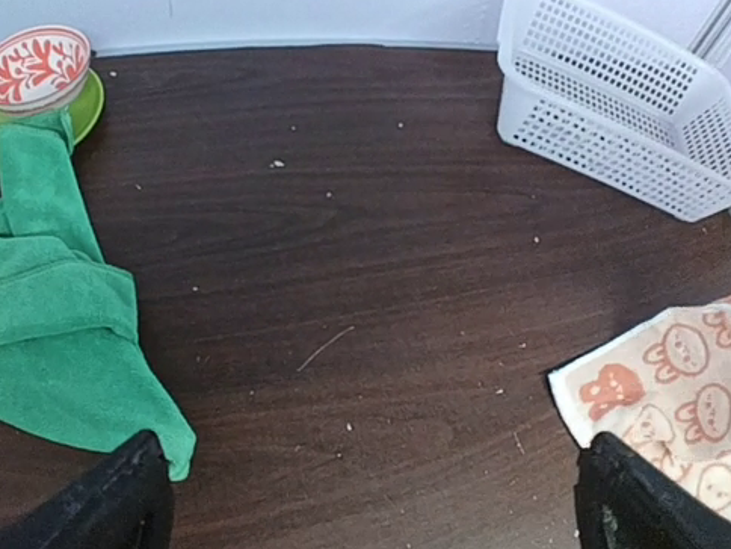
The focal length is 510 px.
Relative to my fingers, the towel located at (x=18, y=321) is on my left.
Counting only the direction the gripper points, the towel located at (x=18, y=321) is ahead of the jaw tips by 6.1 in.
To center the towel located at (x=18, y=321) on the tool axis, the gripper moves 9.2 in left and 3.8 in down.
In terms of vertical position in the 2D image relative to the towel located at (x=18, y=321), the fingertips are further down.
